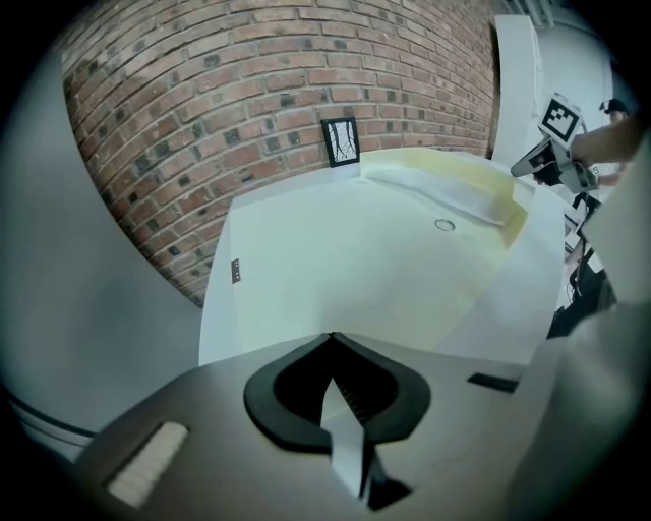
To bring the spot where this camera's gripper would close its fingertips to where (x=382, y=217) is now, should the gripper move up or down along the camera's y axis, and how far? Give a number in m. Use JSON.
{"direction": "up", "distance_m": 0.114}

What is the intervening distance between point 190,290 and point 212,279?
58.2 cm

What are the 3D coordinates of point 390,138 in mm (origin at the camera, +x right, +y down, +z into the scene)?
(243, -469, 491)

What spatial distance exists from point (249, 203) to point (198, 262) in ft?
1.157

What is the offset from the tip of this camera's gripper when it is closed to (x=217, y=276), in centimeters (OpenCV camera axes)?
(-15.9, -2.9, 7.3)

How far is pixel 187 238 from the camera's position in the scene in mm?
421

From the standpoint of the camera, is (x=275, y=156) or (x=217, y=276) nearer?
(x=217, y=276)

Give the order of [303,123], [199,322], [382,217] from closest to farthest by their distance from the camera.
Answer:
[382,217] < [303,123] < [199,322]

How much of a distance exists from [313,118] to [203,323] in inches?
21.69

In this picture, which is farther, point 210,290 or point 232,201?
point 232,201

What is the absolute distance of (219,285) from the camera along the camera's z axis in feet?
0.563

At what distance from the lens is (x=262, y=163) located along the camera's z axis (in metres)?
0.399

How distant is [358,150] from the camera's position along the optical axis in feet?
1.492

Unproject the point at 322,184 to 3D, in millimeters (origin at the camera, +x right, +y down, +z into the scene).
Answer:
(-12, -180, 354)

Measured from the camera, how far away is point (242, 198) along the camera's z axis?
397mm

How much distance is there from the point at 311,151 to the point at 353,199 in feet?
1.002

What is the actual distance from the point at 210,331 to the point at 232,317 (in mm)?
30

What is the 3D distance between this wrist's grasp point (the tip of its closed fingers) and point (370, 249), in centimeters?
9.9

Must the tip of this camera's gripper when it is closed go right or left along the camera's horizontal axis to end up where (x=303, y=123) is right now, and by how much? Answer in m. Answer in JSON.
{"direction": "left", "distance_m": 0.080}

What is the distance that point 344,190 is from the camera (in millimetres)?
300

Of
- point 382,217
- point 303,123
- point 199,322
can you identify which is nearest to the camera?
point 382,217

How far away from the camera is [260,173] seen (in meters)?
0.415

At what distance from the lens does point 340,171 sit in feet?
1.392

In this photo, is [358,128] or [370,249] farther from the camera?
[358,128]

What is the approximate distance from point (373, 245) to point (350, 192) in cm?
16.0

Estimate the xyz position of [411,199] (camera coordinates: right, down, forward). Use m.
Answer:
(0.144, -0.101, 0.238)

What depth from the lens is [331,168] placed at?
0.462 m
